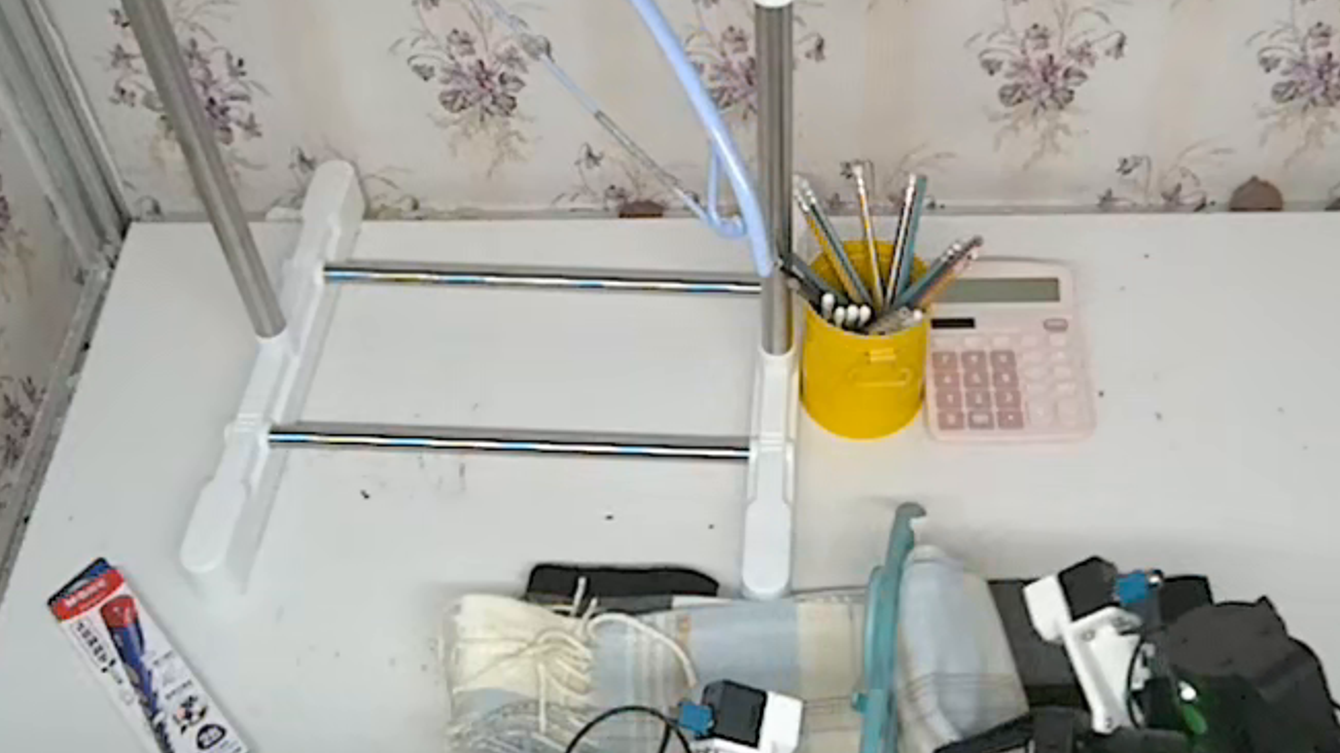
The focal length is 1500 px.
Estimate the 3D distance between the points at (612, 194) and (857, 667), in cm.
56.8
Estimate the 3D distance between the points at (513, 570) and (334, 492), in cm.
15.2
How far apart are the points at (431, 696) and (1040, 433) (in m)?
0.46
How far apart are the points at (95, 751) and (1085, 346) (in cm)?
73.3
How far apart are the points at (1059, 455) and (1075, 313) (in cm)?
12.5
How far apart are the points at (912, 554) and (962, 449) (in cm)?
21.2
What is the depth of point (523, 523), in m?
1.04
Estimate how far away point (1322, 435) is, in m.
1.09
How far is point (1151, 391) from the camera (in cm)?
112.1
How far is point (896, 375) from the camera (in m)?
1.03
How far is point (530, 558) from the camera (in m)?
1.02
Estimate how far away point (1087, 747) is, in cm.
76.1
